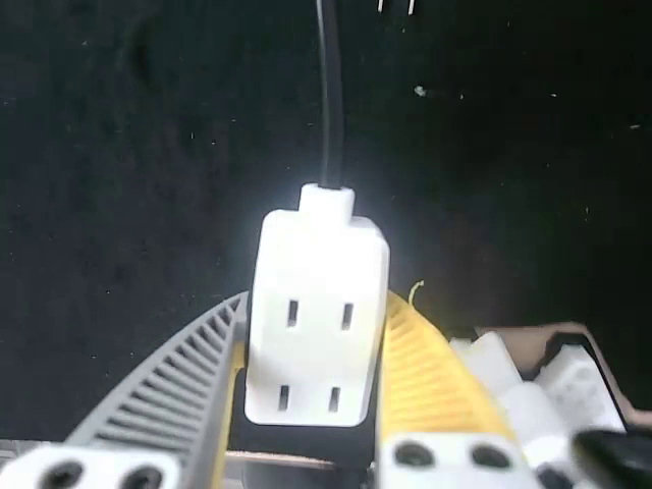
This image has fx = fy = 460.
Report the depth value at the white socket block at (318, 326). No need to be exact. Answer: Maybe 11 centimetres.
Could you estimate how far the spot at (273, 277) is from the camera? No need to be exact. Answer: About 11 centimetres from the camera.
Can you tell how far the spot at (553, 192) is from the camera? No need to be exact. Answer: Close to 21 centimetres.
